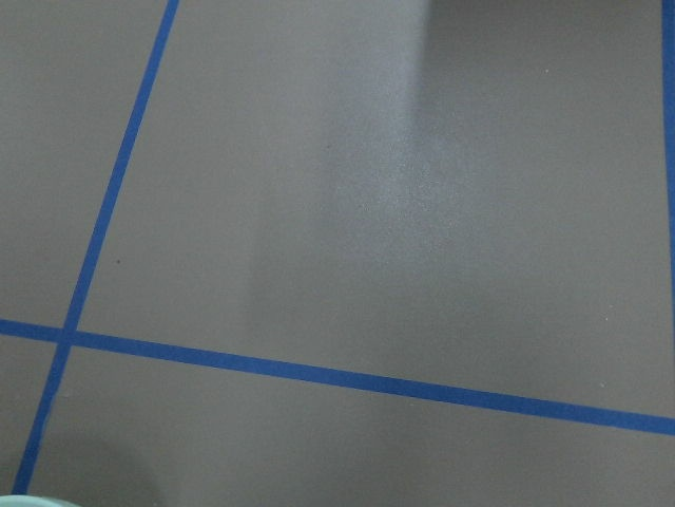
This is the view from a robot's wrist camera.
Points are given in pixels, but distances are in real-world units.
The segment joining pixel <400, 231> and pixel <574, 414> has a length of 16.2 cm.
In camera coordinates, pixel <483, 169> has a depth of 35.6 cm.
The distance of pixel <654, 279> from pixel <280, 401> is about 26.4 cm.
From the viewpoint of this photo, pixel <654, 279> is 32.8 cm away.
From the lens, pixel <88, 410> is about 32.3 cm away.
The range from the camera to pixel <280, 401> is 31.9 cm.
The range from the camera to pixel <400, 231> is 34.7 cm.
